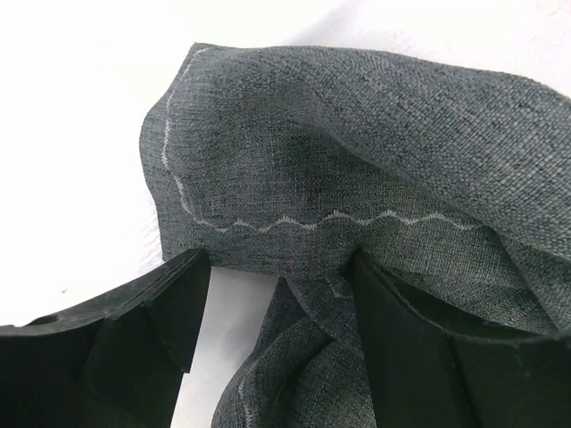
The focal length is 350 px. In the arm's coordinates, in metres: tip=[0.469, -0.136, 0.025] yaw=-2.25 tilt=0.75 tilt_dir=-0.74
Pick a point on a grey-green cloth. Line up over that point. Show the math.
Grey-green cloth: at (290, 158)
Spot straight below the gripper: (277, 258)
Gap right in the image ≈ 0.004 m
Gap up in the image ≈ 0.042 m
Image right, in the arm's axes = (cos(yaw), sin(yaw)) = (cos(-2.25), sin(-2.25)) = (-0.628, -0.778)
Image up, in the arm's axes = (-sin(yaw), cos(yaw)) = (0.778, -0.628)
Move = gap right × image right + gap up × image up = 0.004 × (-0.628, -0.778) + 0.042 × (0.778, -0.628) = (0.030, -0.029) m
Goal = tip + move = (0.469, -0.136) + (0.030, -0.029) = (0.499, -0.165) m
Length of the move = √(0.030² + (-0.029)²) = 0.042 m
Lined up already (within 0.02 m)? 0.042 ≥ 0.02, so no
